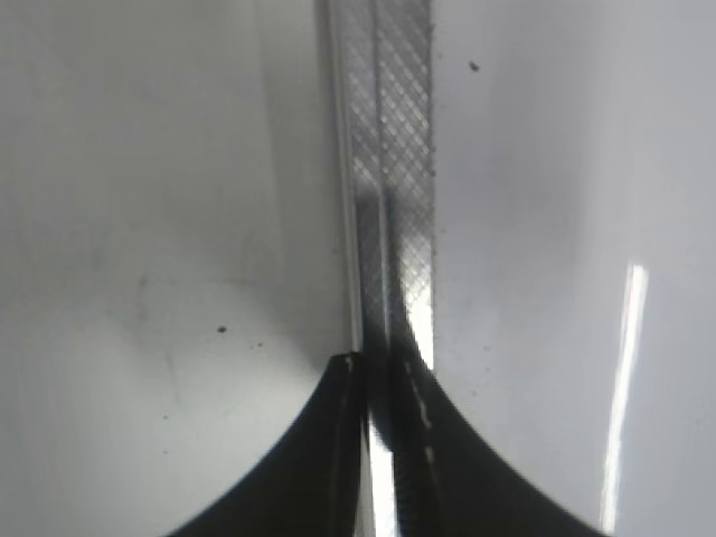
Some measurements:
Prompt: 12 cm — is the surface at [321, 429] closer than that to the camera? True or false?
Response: true

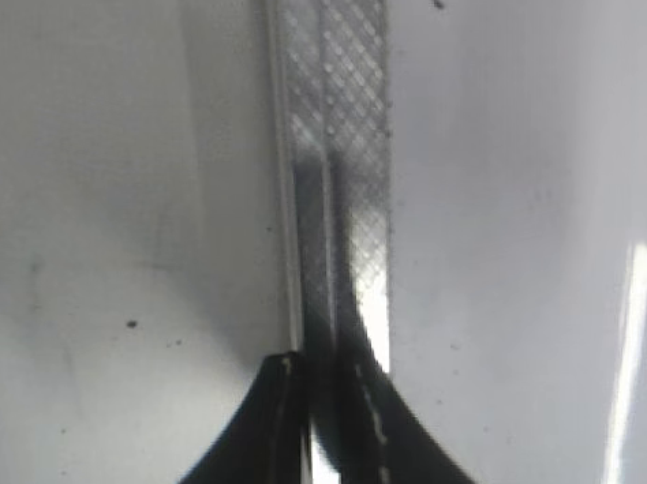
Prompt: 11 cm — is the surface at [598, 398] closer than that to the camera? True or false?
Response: false

